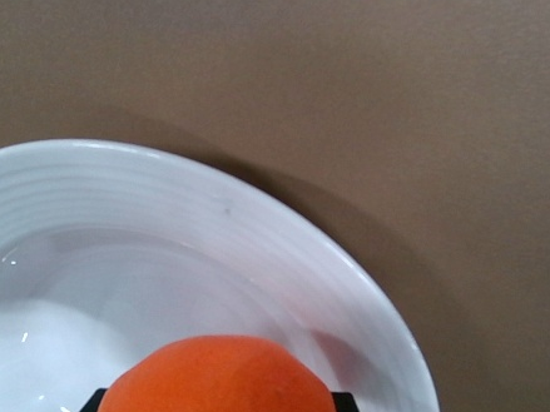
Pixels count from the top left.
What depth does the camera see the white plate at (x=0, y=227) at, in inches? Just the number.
6.4
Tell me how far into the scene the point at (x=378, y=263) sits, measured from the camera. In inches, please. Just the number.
6.5
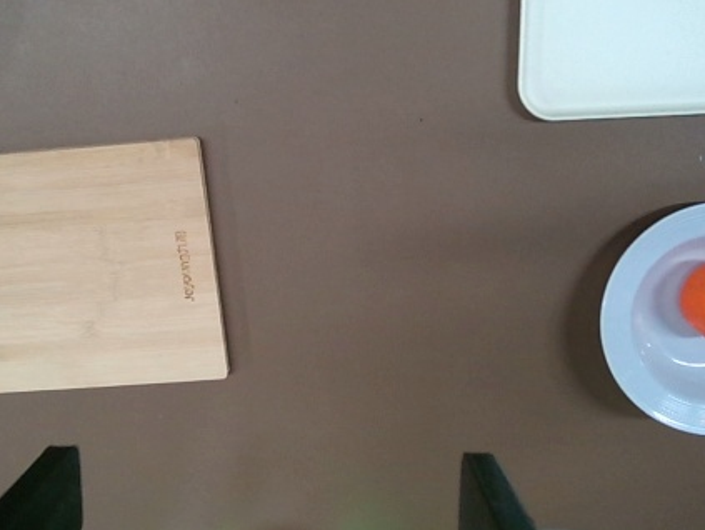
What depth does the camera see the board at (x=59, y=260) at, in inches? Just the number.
23.4
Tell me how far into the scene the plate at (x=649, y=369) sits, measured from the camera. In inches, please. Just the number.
25.8
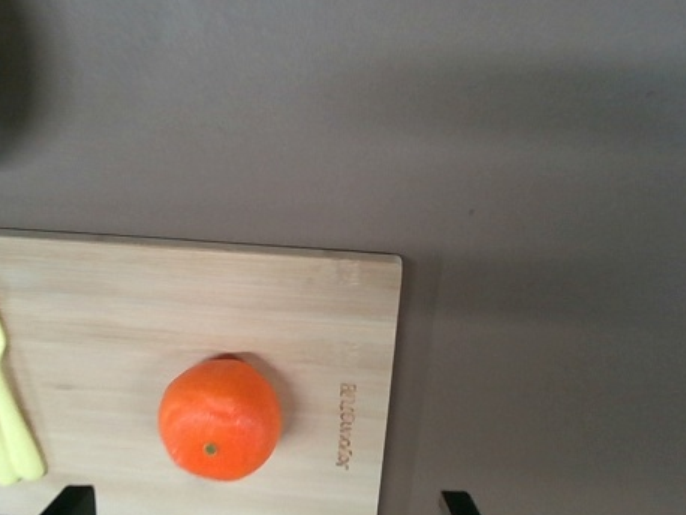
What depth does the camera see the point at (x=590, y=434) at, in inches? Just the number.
15.3
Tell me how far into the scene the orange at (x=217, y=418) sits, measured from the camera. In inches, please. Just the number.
12.7
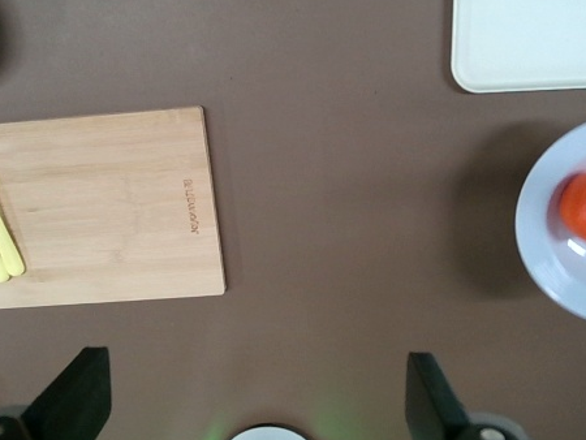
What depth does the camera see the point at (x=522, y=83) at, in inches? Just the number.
22.6
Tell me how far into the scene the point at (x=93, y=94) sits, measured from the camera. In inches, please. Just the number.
22.8
